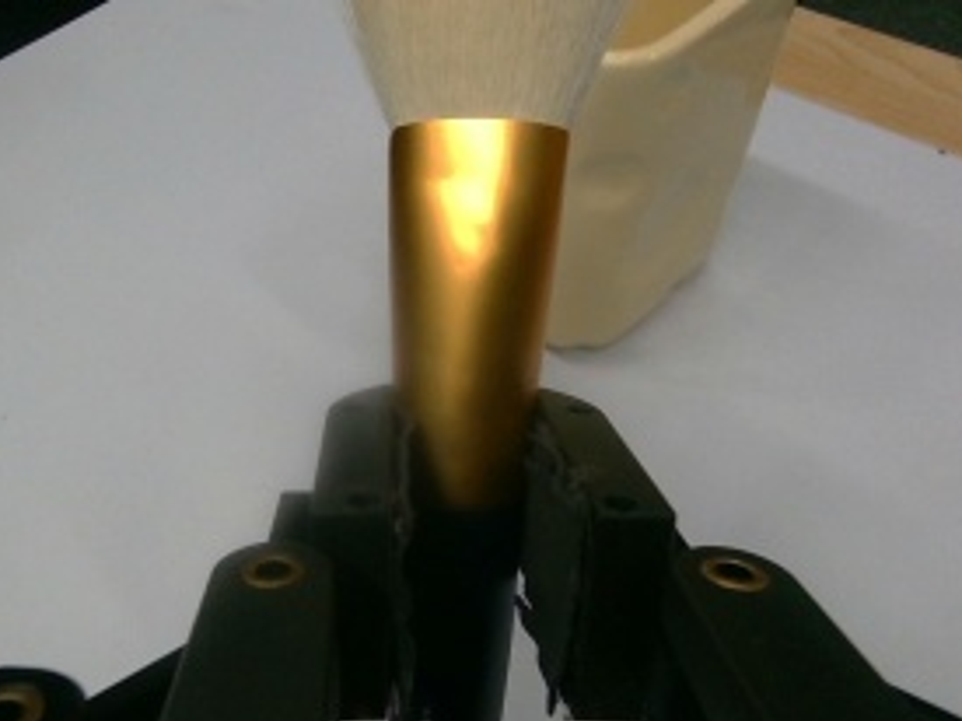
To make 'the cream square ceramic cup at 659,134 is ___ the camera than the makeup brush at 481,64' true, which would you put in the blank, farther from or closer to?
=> farther from
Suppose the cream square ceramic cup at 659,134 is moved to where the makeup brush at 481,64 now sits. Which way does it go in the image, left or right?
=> left
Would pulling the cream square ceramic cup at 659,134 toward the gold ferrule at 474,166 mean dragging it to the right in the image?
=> no
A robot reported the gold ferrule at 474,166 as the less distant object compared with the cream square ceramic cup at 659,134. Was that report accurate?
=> yes
